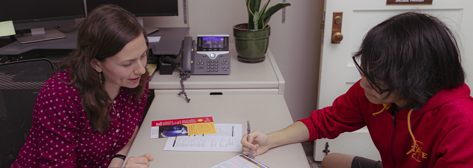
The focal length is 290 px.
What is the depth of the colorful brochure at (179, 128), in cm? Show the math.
Edges: (150, 130), (214, 124)
Physical size across the line of sight ≈ 23.1 cm
Size in the image = √((214 - 150)² + (130 - 124)²) = 64 px
Depth = focal length × physical size / size in the image = 290 × 23.1 / 64 = 104.7 cm
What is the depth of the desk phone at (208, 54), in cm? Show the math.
Edges: (180, 54), (230, 54)
Physical size across the line of sight ≈ 25.3 cm
Size in the image = 230 - 180 = 50 px
Depth = focal length × physical size / size in the image = 290 × 25.3 / 50 = 146.7 cm
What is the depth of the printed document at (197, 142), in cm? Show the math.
Edges: (168, 137), (241, 139)
Physical size across the line of sight ≈ 24.3 cm
Size in the image = √((241 - 168)² + (139 - 137)²) = 73 px
Depth = focal length × physical size / size in the image = 290 × 24.3 / 73 = 96.5 cm
